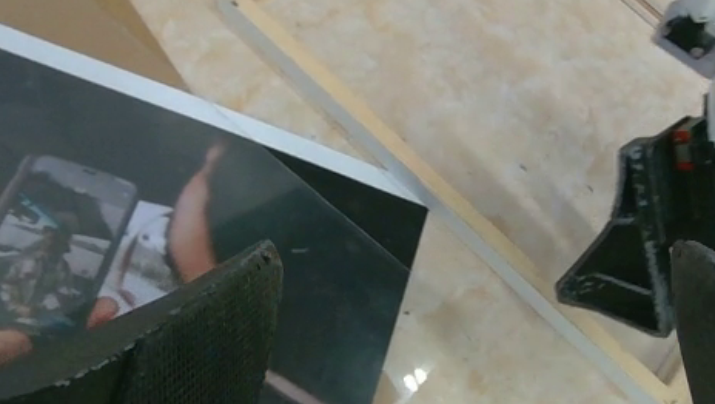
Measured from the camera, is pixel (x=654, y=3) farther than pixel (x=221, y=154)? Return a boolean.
True
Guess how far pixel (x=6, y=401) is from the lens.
Approximately 70 mm.
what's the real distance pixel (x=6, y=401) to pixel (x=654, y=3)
Approximately 657 mm.
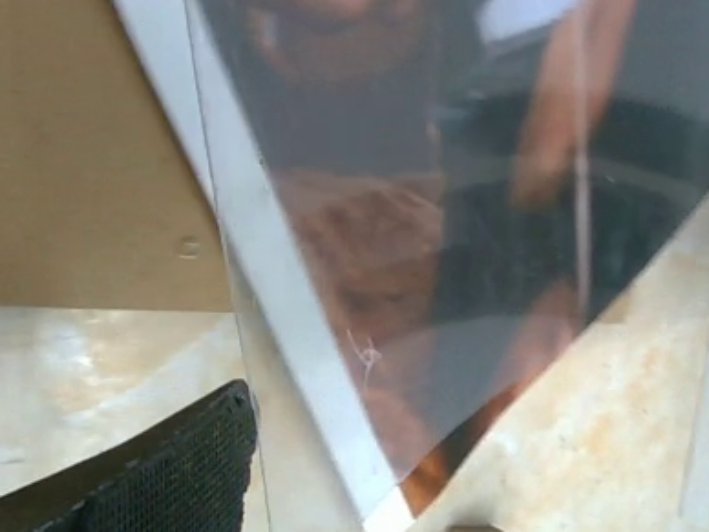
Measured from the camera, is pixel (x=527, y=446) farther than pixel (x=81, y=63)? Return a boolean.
True
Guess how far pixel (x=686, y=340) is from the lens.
Approximately 385 mm.
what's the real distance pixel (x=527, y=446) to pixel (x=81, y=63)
Approximately 220 mm.
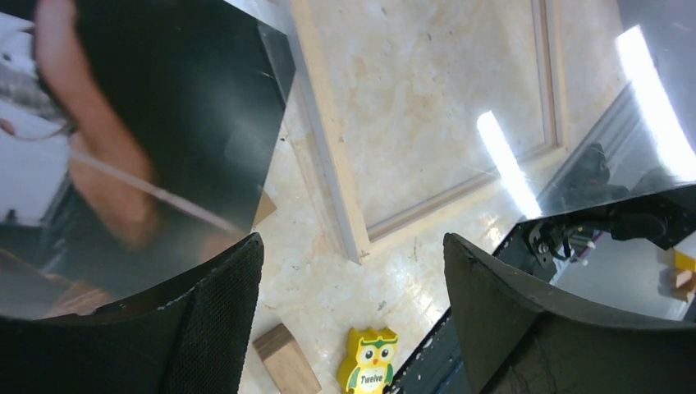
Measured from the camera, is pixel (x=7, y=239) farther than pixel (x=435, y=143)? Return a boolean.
False
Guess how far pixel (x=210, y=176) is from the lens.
Approximately 257 mm.
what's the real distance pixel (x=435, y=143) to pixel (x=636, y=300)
Approximately 590 mm.
